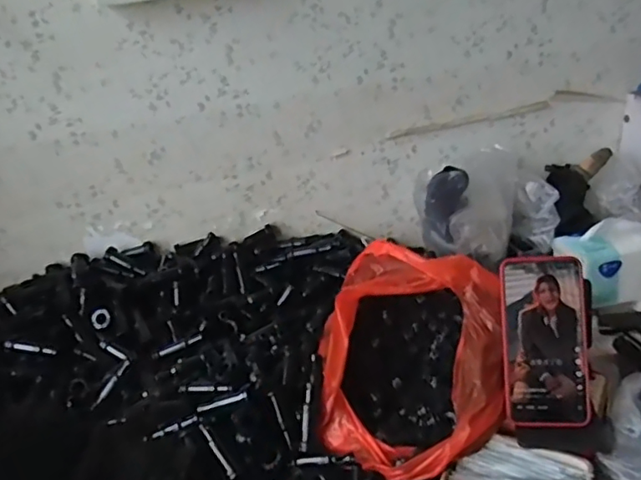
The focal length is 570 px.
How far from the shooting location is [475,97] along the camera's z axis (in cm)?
84.8

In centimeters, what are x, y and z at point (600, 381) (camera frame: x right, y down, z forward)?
(30.5, 15.5, 61.1)

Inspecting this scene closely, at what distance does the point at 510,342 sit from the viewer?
562 millimetres

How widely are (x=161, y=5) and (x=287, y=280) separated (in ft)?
1.306

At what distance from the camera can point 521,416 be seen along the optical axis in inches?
21.91

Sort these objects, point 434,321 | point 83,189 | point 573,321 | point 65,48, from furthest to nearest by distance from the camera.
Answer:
point 83,189 → point 65,48 → point 434,321 → point 573,321

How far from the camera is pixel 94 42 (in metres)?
0.739

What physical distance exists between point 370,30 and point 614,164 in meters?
0.396

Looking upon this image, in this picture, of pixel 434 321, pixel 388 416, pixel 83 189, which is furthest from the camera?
pixel 83 189

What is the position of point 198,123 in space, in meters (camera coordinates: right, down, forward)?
(-0.169, -0.161, 0.801)

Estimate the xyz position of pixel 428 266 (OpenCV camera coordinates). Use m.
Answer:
(0.120, 0.030, 0.634)

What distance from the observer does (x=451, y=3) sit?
786 millimetres

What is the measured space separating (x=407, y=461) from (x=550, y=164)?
1.854 feet

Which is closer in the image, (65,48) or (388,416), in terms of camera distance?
(388,416)

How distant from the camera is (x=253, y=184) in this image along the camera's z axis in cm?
85.4

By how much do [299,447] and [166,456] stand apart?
5.14 inches

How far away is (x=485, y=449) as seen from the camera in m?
0.568

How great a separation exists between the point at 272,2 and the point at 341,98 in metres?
0.157

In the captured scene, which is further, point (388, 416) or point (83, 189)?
point (83, 189)

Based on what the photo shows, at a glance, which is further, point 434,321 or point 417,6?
point 417,6

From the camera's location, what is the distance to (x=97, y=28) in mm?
733

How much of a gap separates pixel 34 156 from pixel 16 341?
248 millimetres

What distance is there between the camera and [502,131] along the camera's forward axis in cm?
87.6
